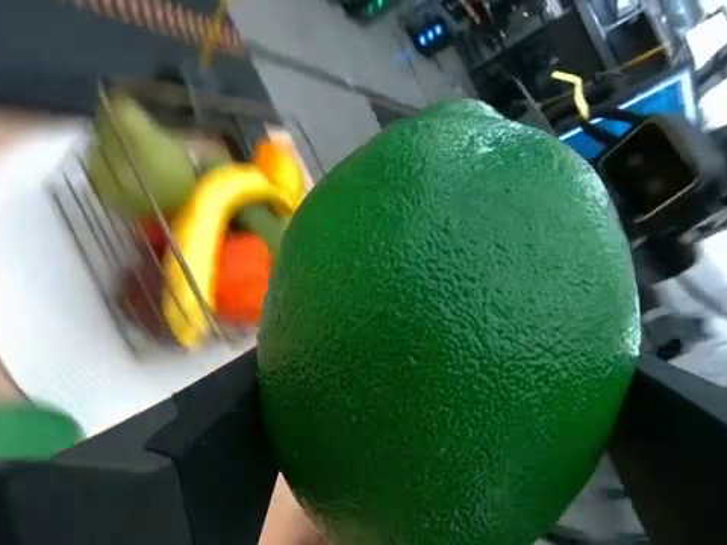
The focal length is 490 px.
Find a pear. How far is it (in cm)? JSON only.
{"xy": [158, 153], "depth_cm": 38.0}
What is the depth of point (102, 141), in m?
0.372
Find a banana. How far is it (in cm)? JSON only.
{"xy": [235, 186], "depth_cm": 44.4}
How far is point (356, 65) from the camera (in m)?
4.043
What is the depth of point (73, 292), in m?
0.398
